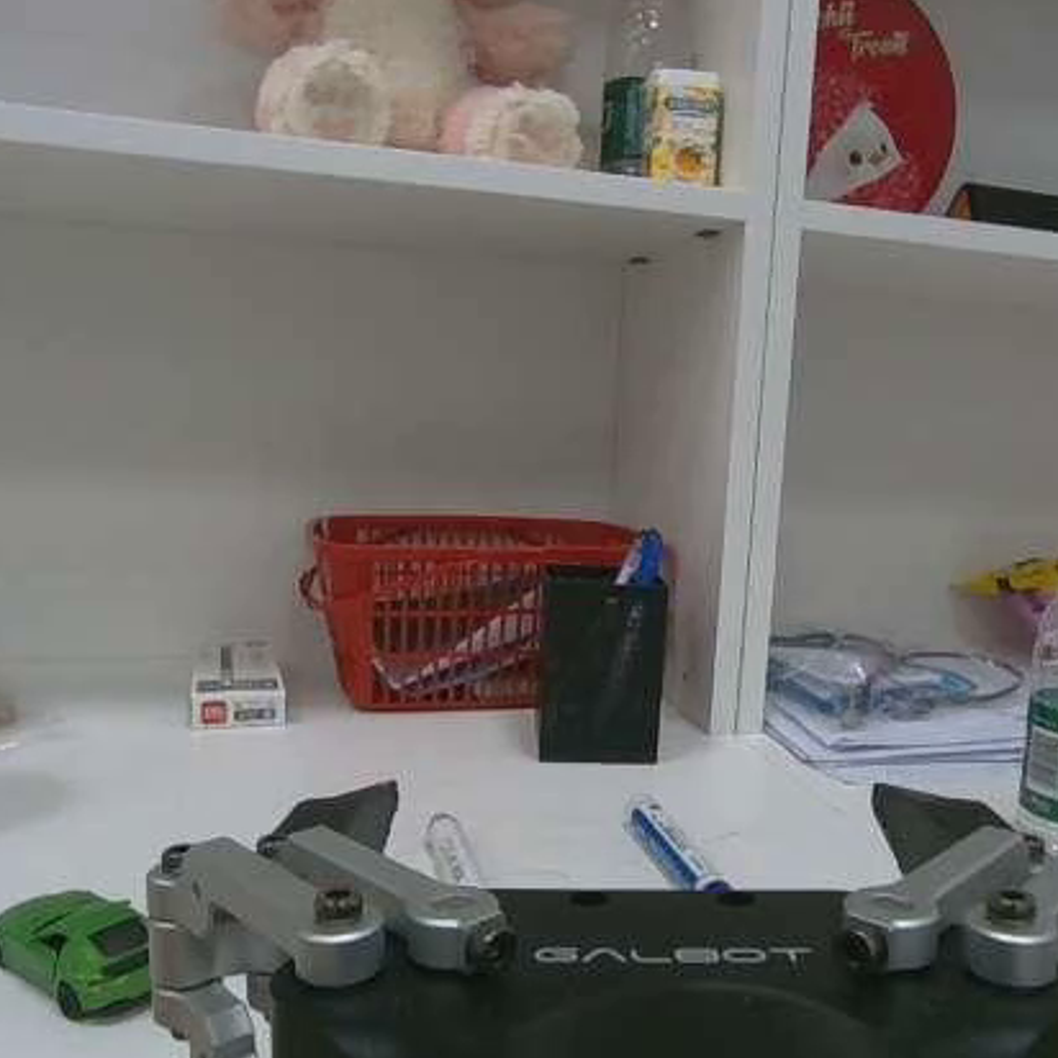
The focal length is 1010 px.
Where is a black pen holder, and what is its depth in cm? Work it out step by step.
Pixel: (604, 630)
Edge pixels: (543, 663), (664, 666)
Size in the image = sqrt((664 - 543)^2 + (666 - 663)^2) = 121 px
True size: about 7.1 cm
Distance = focal length * true size / size in the image = 1010 * 7.1 / 121 = 59.3 cm
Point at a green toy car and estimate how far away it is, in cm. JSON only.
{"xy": [73, 943], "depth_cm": 33.5}
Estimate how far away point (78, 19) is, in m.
0.694
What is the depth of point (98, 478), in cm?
74.8
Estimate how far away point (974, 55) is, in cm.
88.9
